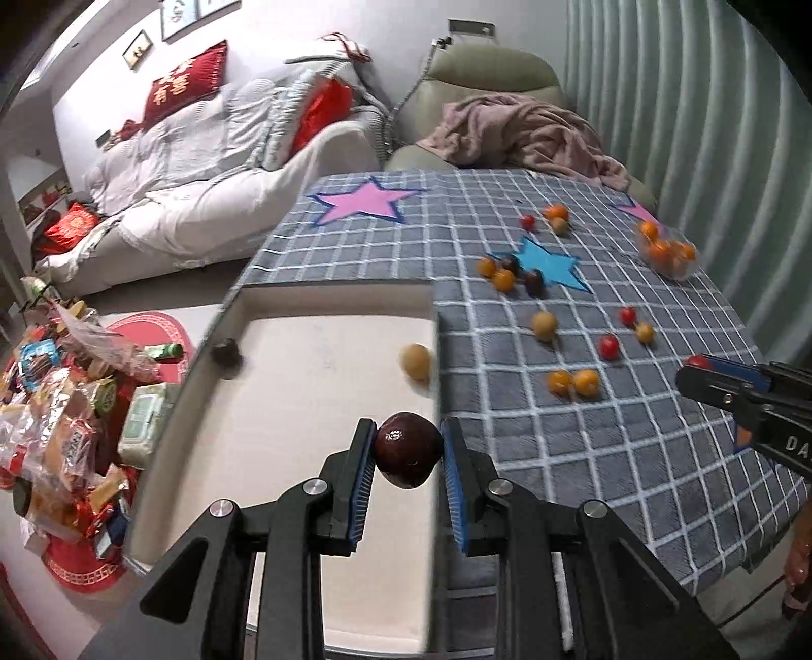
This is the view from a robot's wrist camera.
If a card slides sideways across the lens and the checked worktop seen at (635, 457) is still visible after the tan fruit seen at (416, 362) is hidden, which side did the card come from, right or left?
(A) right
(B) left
(B) left
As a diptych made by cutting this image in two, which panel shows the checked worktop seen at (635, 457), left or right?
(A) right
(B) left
(A) right
